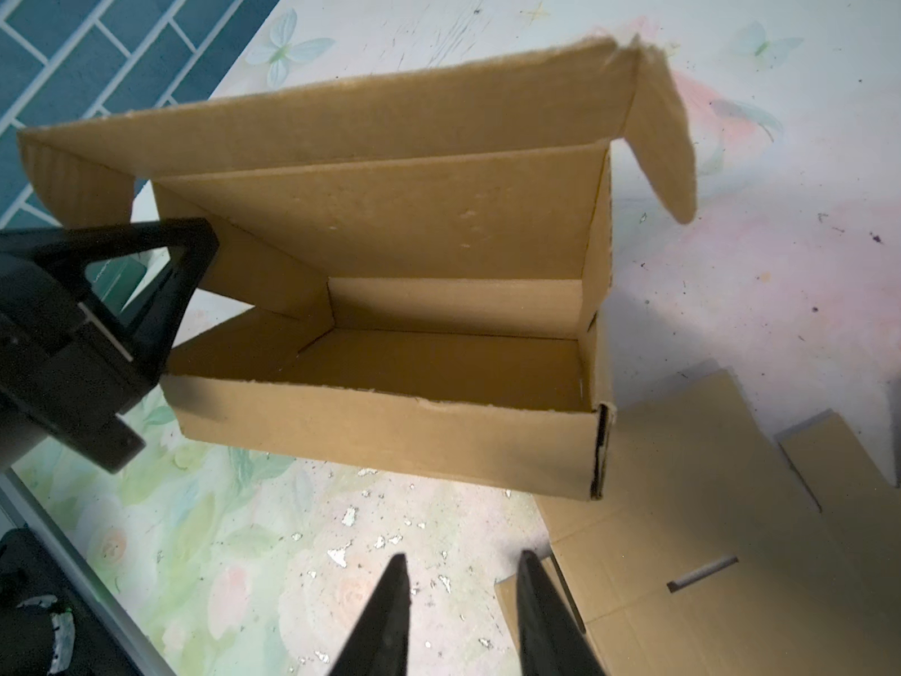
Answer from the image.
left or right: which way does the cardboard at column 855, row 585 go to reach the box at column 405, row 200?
Left.
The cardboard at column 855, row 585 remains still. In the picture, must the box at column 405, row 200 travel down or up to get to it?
Down.
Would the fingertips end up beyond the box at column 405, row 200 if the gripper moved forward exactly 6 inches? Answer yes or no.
Yes.
